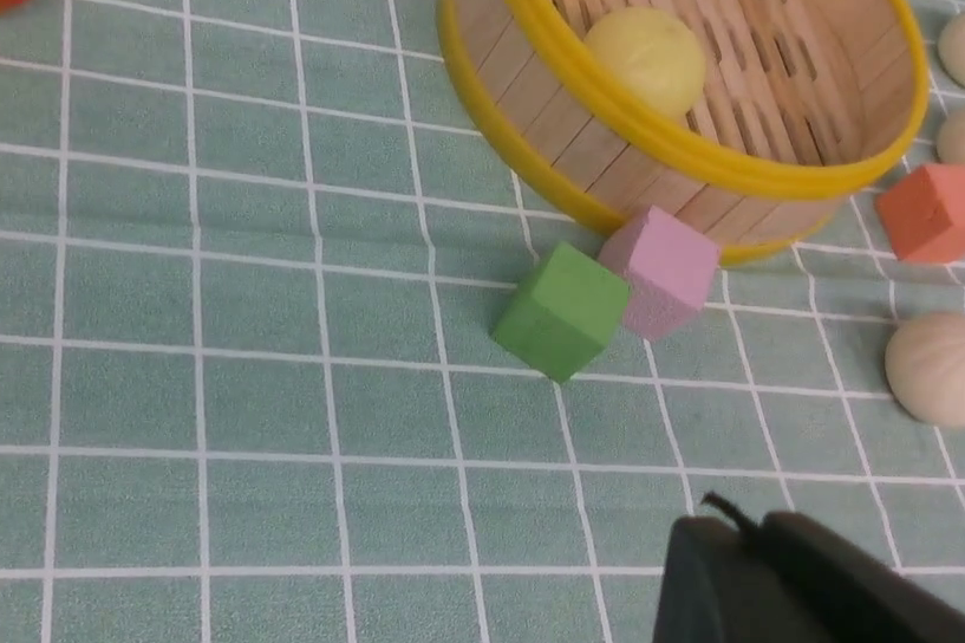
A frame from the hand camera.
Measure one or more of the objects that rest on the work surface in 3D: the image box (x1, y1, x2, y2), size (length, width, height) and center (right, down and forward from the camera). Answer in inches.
1. green cube: [493, 242, 631, 382], [1.5, 1.4, 1.4], [1.1, 0.0, 17.1] in

